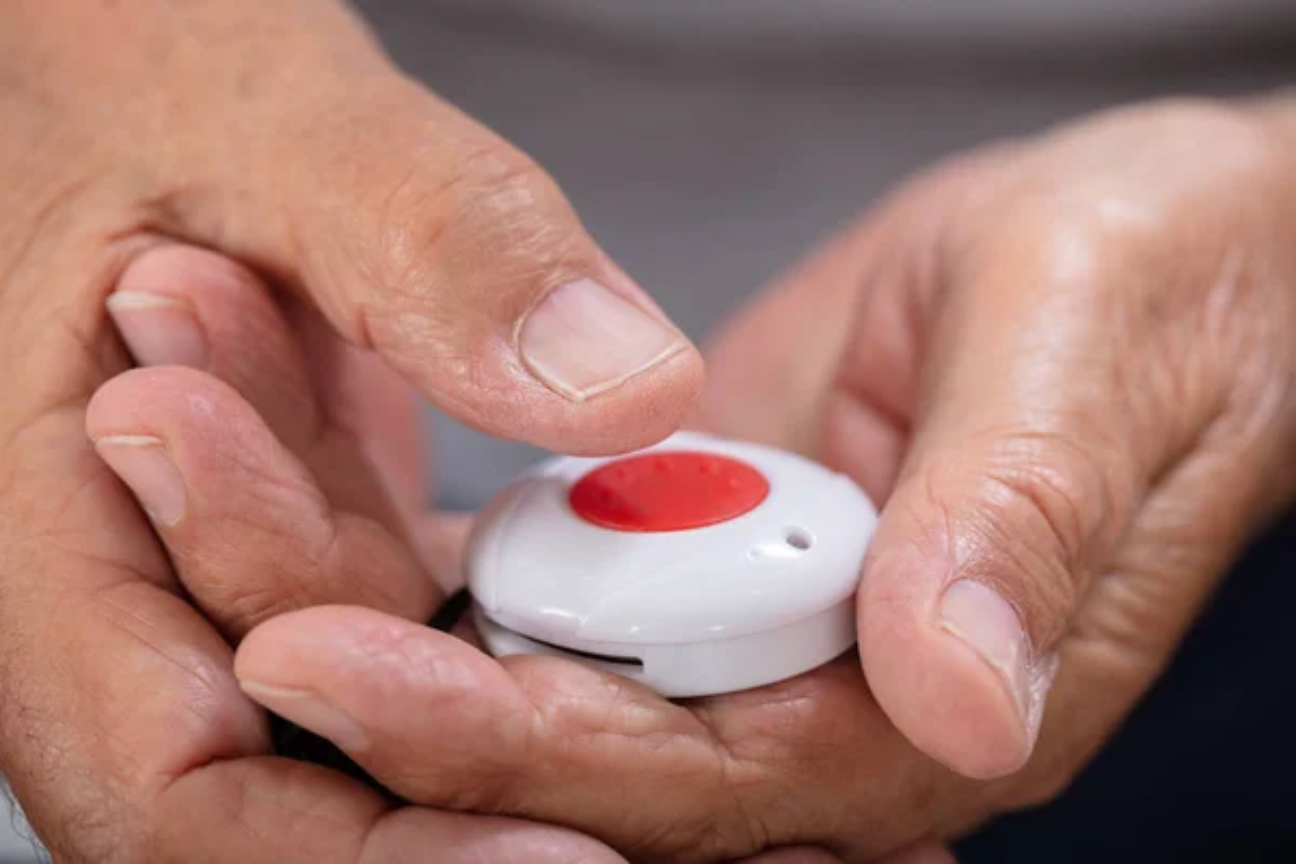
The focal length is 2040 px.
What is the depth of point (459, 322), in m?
0.236
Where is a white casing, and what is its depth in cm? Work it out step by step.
Location: (677, 575)
Opposite edges: (469, 584), (858, 571)
Size in the image = √((858 − 469)² + (584 − 571)²) = 389 px
Physical size ≈ 4.3 cm
Distance from the camera = focal length × physical size ÷ size in the image = 2040 × 4.3 ÷ 389 = 22.6 cm
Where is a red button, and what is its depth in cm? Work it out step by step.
Location: (668, 491)
Opposite edges: (571, 497), (767, 484)
Size in the image = √((767 − 571)² + (497 − 484)²) = 196 px
Physical size ≈ 2.3 cm
Distance from the camera = focal length × physical size ÷ size in the image = 2040 × 2.3 ÷ 196 = 23.9 cm
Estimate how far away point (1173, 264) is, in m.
0.289
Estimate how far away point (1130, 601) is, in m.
0.273
